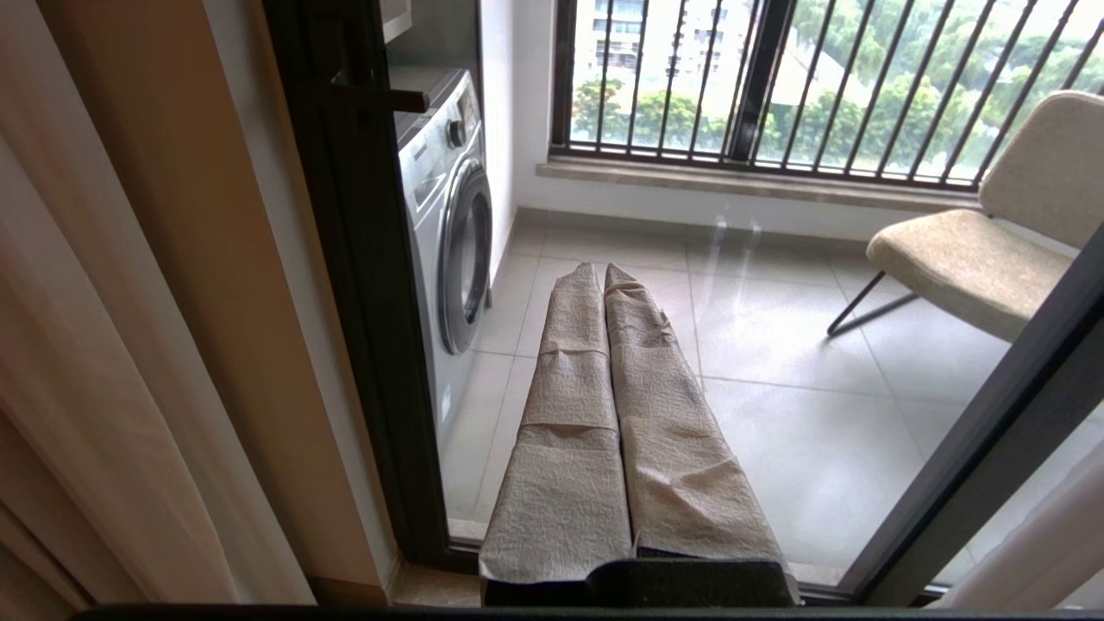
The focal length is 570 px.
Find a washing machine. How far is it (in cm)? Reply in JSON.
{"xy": [446, 191], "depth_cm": 114.3}
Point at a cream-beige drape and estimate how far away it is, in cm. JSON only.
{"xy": [140, 520], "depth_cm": 76.9}
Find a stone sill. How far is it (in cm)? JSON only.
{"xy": [753, 184], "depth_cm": 215.1}
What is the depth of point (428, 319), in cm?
111.2
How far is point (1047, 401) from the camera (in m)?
0.764
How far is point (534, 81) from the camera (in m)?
1.974
